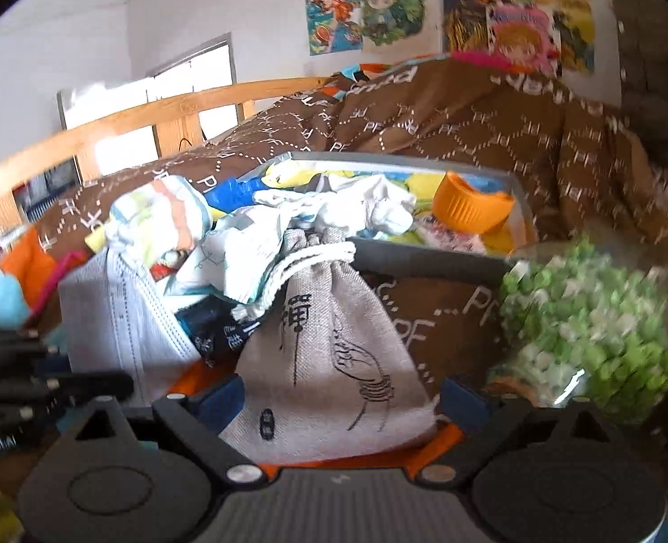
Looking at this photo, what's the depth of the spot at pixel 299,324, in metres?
About 0.159 metres from the camera.
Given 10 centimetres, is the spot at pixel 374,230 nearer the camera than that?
No
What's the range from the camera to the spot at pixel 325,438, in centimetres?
Roughly 13.6 centimetres.
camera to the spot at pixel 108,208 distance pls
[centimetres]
Roughly 33.0 centimetres from the viewpoint.
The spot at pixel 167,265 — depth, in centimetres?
The depth is 20.7 centimetres.
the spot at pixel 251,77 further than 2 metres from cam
No
